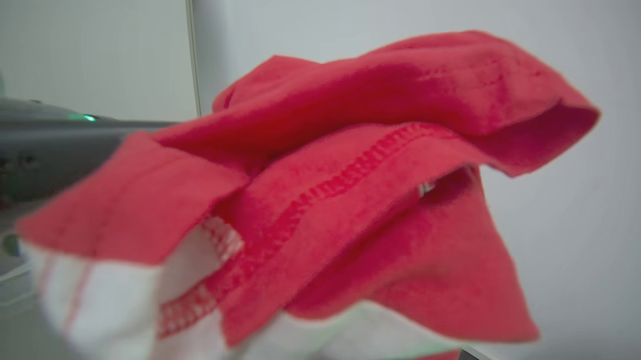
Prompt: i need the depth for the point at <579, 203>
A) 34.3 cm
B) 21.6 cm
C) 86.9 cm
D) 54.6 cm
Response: A)

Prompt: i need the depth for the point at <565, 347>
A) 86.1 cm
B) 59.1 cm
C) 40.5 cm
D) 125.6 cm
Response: C)

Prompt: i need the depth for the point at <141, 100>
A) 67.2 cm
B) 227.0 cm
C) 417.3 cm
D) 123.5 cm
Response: A)

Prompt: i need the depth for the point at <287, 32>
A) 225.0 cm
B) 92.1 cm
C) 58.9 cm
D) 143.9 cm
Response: C)

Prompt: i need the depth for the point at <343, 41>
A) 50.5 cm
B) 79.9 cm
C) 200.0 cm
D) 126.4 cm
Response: A)

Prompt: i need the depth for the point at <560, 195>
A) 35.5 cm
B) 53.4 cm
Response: A)

